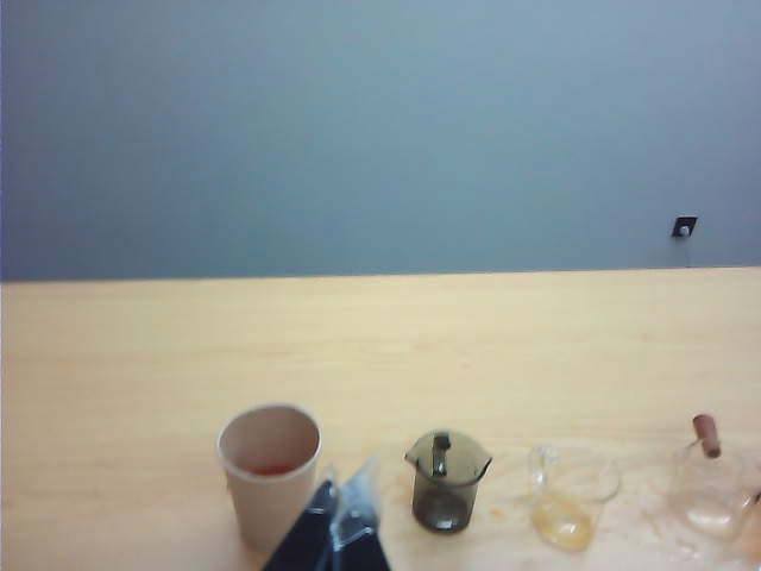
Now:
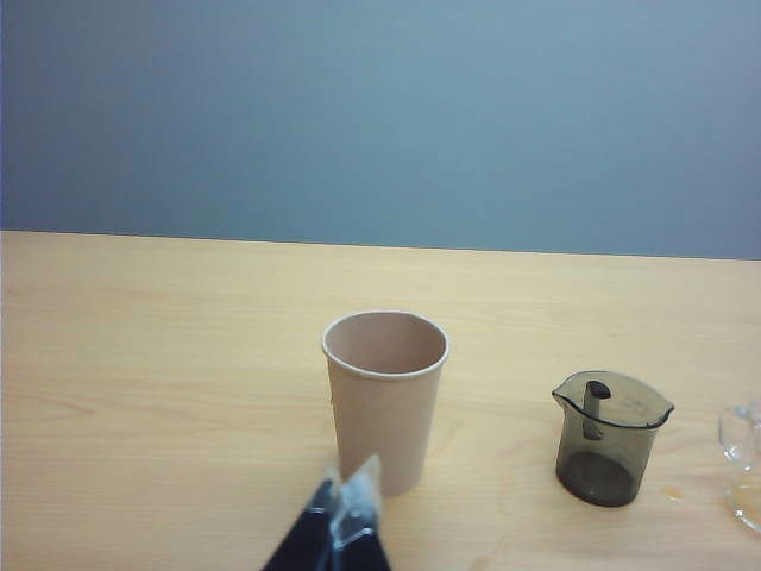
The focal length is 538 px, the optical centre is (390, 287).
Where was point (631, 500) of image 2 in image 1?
[465, 526]
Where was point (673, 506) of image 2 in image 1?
[495, 526]
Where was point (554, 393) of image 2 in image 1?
[407, 455]
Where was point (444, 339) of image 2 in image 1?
[318, 434]
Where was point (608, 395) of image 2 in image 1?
[450, 446]
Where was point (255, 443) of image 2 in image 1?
[165, 517]
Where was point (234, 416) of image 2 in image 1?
[144, 492]
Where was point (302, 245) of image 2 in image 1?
[192, 282]
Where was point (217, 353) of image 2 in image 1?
[120, 424]
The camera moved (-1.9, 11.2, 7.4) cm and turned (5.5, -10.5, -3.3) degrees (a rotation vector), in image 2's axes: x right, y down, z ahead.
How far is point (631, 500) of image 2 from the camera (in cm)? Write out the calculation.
Match in image 1: (465, 526)
Lens distortion: small
Corrected for the turn = (465, 526) rotated by (-5.5, 10.5, 3.3) degrees = (559, 610)
Shift in y = 610 - 500 = 110 px
Pixels from centre = 610 - 287 = 323 px
Depth = (focal length · move down - pixels from centre · move ahead) / shift = (538 · 11.2 - 323 · 7.4) / 110 = (6025.6 - 2390.2) / 110 = 3635.4 / 110 = 33.0 cm
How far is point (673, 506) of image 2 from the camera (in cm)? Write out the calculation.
Match in image 1: (495, 526)
Lens distortion: small
Corrected for the turn = (495, 526) rotated by (-5.5, 10.5, 3.3) degrees = (593, 616)
Shift in y = 616 - 506 = 110 px
Pixels from centre = 616 - 287 = 329 px
Depth = (focal length · move down - pixels from centre · move ahead) / shift = (538 · 11.2 - 329 · 7.4) / 110 = (6025.6 - 2434.6) / 110 = 3591 / 110 = 32.6 cm
